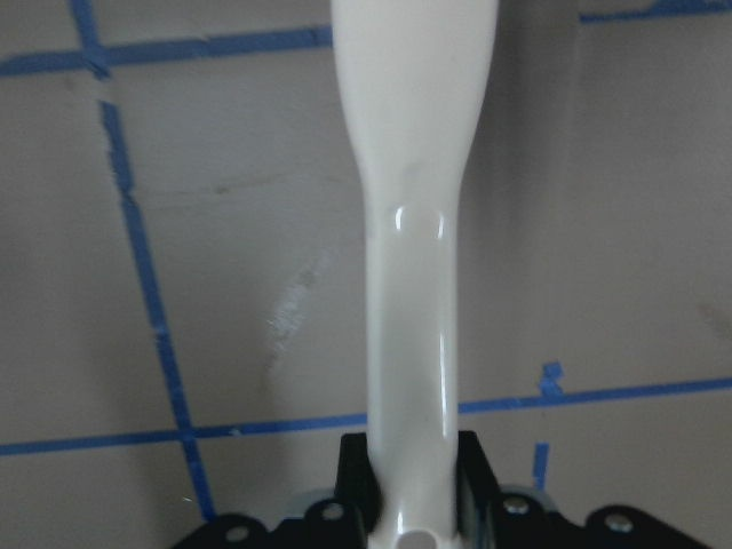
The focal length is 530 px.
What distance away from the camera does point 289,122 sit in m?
0.241

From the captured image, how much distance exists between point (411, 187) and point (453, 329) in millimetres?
39

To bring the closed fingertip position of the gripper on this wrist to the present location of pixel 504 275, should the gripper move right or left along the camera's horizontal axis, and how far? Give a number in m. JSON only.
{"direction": "right", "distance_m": 0.061}

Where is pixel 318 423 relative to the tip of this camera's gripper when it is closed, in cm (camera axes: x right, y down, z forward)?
(-4.1, 3.1, 15.5)

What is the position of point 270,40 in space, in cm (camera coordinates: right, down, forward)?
(-4.2, -9.9, 22.5)

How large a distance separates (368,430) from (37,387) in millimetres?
232

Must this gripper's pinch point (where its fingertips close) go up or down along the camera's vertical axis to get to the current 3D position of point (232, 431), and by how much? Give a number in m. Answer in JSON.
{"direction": "down", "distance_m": 0.035}

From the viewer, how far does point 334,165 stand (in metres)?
0.250

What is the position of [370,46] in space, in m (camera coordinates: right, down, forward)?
(0.000, -0.056, 0.130)

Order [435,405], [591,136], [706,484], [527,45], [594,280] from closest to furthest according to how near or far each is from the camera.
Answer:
[435,405], [527,45], [591,136], [594,280], [706,484]

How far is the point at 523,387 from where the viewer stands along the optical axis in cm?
31.7

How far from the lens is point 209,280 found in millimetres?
271

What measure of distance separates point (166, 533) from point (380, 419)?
0.898ft

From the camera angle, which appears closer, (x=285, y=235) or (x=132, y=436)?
(x=285, y=235)

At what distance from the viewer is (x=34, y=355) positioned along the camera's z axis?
280mm

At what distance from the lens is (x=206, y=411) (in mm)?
305

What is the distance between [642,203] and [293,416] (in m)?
0.223

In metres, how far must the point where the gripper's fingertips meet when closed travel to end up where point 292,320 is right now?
0.139

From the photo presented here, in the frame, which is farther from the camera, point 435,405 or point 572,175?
point 572,175

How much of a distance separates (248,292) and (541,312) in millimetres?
160

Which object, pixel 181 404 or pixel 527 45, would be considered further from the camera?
pixel 181 404

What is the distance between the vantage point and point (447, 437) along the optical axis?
138 mm

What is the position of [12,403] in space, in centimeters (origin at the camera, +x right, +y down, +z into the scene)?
(-19.6, 7.1, 29.1)

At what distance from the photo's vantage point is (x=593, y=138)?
0.256 metres

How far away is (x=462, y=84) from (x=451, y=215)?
3.2 centimetres

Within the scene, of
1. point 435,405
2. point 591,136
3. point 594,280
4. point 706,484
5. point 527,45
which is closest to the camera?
point 435,405

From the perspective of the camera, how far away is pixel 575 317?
29.9 cm
